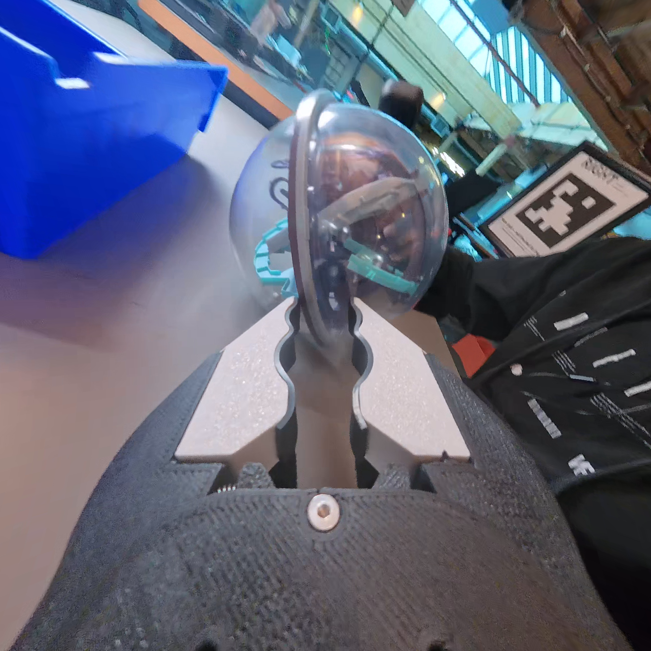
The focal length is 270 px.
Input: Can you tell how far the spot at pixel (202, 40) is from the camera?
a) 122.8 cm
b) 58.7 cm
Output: b
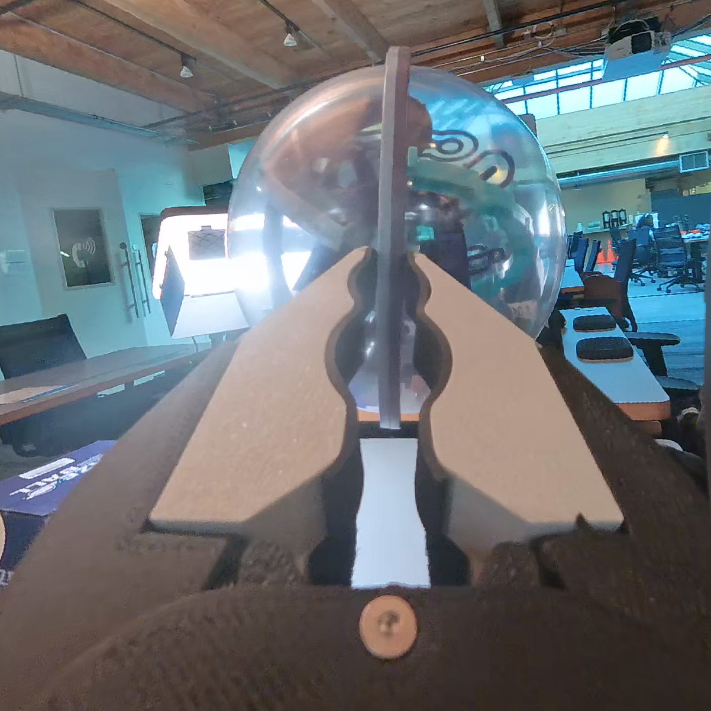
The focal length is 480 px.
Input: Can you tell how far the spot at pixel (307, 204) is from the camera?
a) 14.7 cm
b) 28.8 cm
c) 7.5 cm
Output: a
